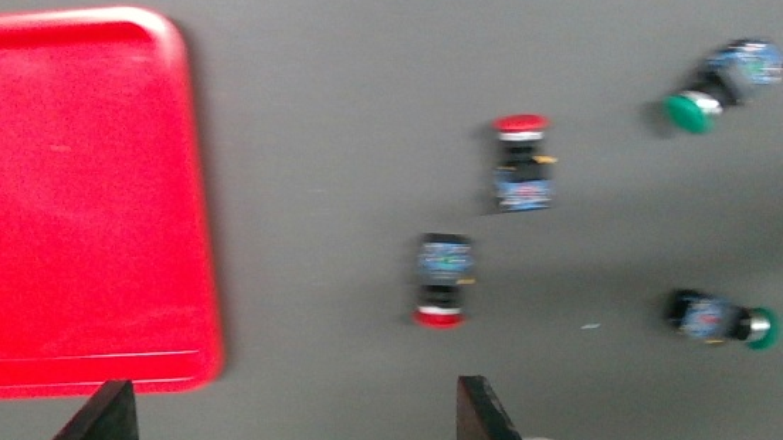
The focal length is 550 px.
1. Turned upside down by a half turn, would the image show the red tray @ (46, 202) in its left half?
no
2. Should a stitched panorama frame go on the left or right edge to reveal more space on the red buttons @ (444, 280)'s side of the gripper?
right
